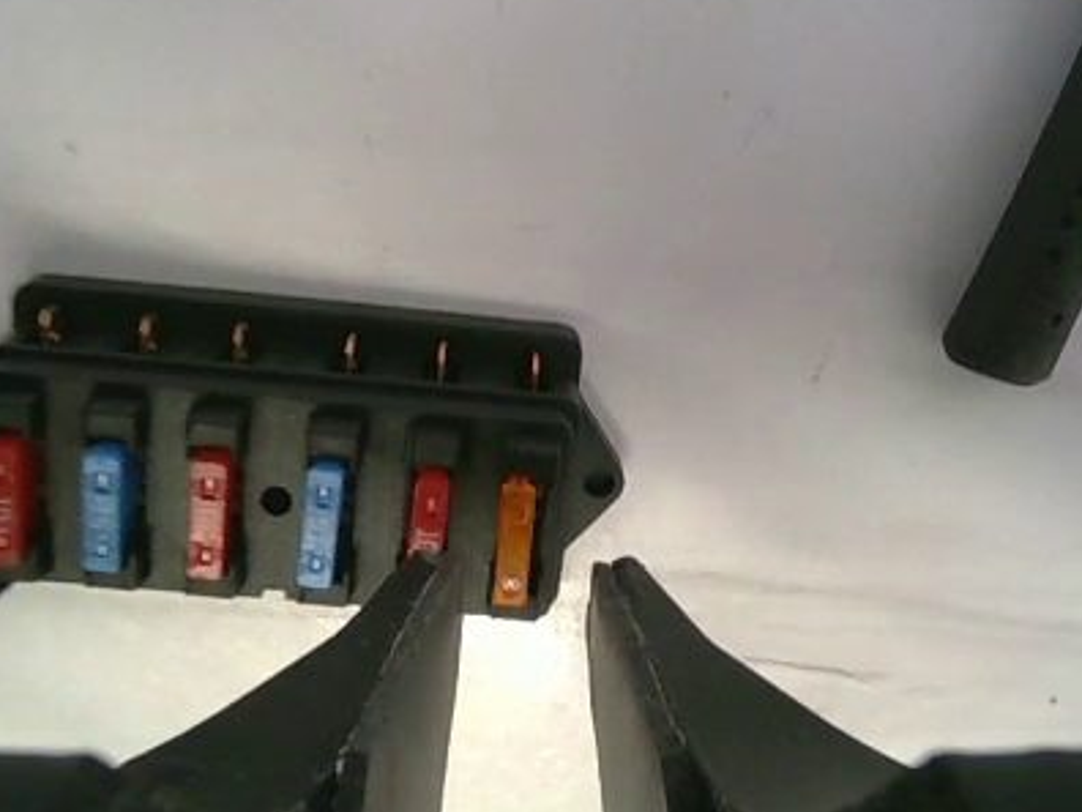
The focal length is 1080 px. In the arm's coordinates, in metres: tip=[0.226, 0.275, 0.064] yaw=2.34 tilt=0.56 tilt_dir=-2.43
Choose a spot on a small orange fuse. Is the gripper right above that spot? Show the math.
Small orange fuse: at (515, 561)
Where the gripper would land: (503, 493)
Offset right in the picture: about 0.002 m
Offset up in the picture: about -0.013 m
Picture right, in the arm's axes = (cos(yaw), sin(yaw)) = (cos(2.34), sin(2.34)) = (-0.696, 0.718)
Picture up, in the arm's axes = (-sin(yaw), cos(yaw)) = (-0.718, -0.696)
Move = offset right * picture right + offset up * picture up = 0.002 * (-0.696, 0.718) + (-0.013) * (-0.718, -0.696) = (0.008, 0.010) m
New position = tip + move = (0.226, 0.275) + (0.008, 0.010) = (0.234, 0.285) m
Length of the move = sqrt(0.008^2 + 0.010^2) = 0.013 m
Lined up (within 0.02 m)? 0.013 < 0.02, so yes
